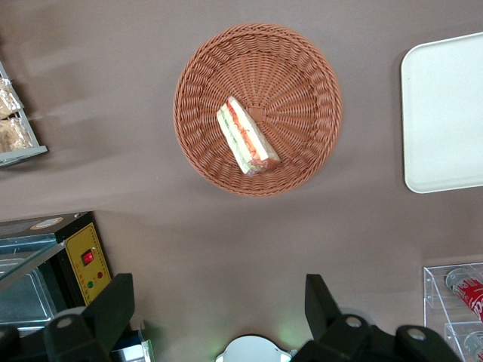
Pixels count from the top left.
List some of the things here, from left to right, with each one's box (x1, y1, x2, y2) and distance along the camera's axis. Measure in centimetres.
plastic-wrapped bread: [0, 118, 33, 153]; 59.0 cm
gray display rack: [0, 62, 48, 167]; 54.4 cm
round wicker basket: [174, 23, 342, 196]; 52.4 cm
plastic-wrapped bread: [217, 97, 281, 176]; 46.2 cm
white tray: [401, 32, 483, 193]; 50.7 cm

